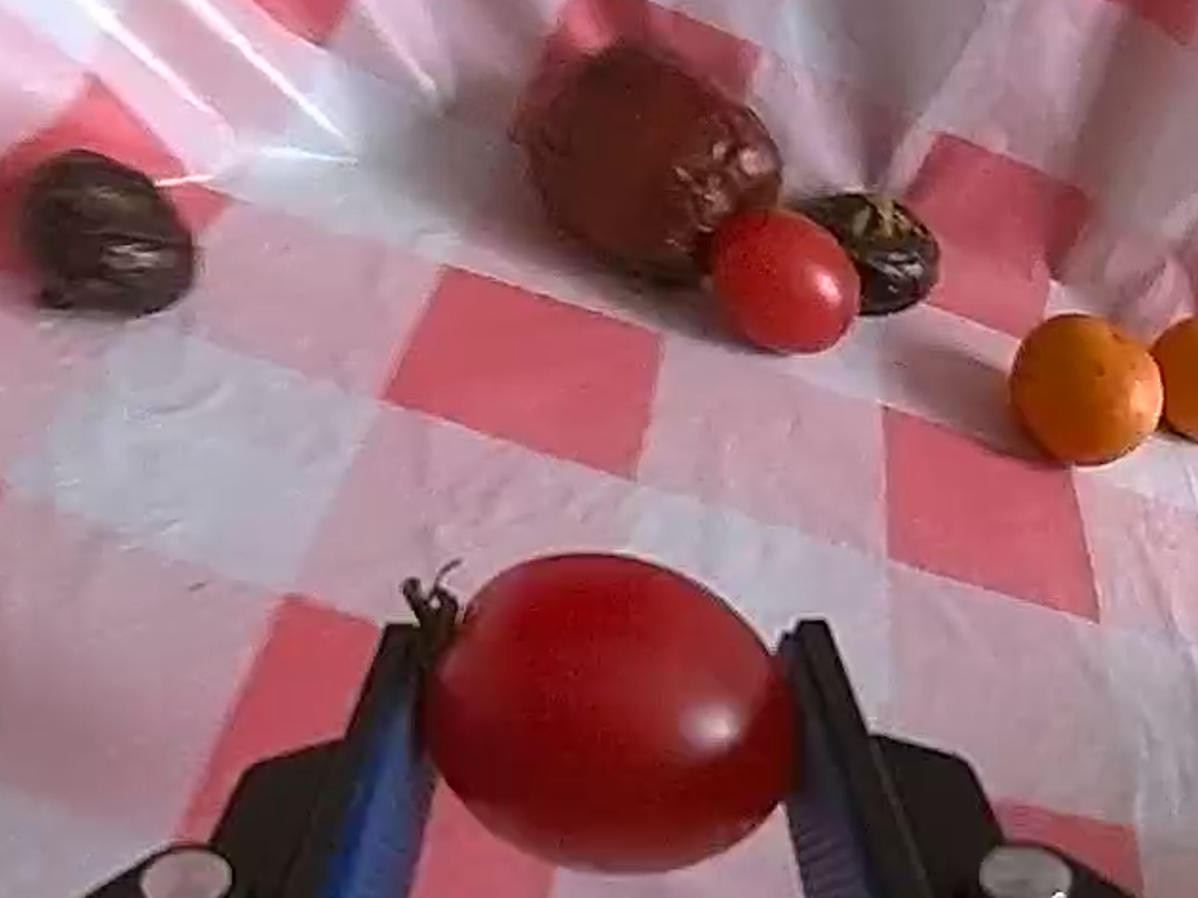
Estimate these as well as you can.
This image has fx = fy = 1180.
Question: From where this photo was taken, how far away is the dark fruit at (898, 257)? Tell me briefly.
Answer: 31 cm.

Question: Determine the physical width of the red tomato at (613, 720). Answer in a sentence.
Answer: My estimate is 3 cm.

